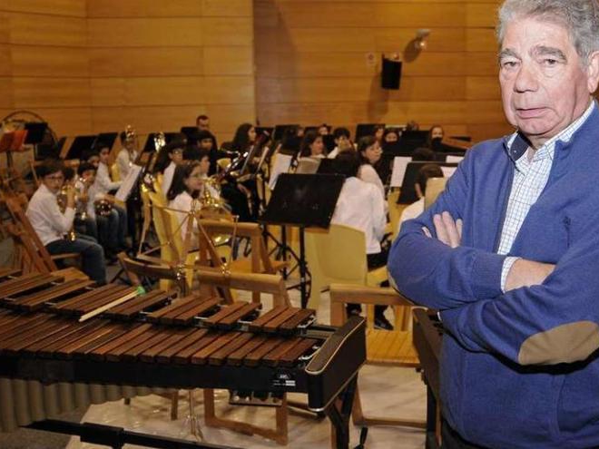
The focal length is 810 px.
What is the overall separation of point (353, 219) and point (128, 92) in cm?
1063

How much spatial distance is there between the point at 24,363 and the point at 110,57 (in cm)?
1342

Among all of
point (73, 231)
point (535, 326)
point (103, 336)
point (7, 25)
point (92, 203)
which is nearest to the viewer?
point (535, 326)

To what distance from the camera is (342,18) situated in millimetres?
17913

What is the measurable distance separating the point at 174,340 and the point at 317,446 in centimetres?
145

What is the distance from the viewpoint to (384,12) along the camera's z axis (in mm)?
17936

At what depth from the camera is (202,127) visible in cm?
1441

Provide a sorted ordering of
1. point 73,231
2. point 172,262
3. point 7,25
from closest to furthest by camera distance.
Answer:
point 172,262, point 73,231, point 7,25

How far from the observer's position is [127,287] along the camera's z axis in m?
4.07

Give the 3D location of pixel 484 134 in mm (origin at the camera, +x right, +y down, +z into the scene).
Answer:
(4307, -2096, 18724)

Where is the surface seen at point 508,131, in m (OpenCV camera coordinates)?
(4.97, -2.22, 19.04)

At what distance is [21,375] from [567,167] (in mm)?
2514

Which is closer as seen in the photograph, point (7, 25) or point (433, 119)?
point (7, 25)

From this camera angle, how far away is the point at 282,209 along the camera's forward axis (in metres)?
6.26

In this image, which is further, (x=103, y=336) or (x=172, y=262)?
(x=172, y=262)

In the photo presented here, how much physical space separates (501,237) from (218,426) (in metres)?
3.20

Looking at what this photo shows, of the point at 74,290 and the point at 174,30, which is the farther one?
the point at 174,30

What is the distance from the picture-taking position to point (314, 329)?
3.48 m

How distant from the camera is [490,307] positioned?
70.4 inches

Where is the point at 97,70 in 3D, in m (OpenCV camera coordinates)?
(-3.94, -3.02, 16.01)

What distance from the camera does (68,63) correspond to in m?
15.6

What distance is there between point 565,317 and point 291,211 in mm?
4553

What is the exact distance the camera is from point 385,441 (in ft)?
14.7
